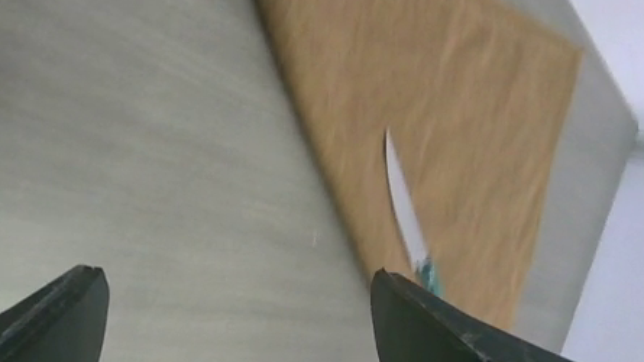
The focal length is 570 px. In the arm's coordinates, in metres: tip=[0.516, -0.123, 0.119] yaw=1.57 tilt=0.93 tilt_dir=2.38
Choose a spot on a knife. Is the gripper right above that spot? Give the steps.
Knife: pixel (408, 223)
Going straight down, the gripper lands at: (61, 213)
Offset right in the image ≈ 0.241 m
Offset up in the image ≈ -0.048 m
Image right, in the arm's axes = (cos(yaw), sin(yaw)) = (cos(1.57), sin(1.57)) = (0.001, 1.000)
Image up, in the arm's axes = (-sin(yaw), cos(yaw)) = (-1.000, 0.001)
Move = offset right · image right + offset up · image up = 0.241 · (0.001, 1.000) + (-0.048) · (-1.000, 0.001) = (0.048, 0.241) m
Target = tip + move = (0.516, -0.123) + (0.048, 0.241) = (0.564, 0.118) m
Length of the move = √(0.048² + 0.241²) = 0.246 m
Lined up (within 0.02 m)? 0.246 ≥ 0.02, so no
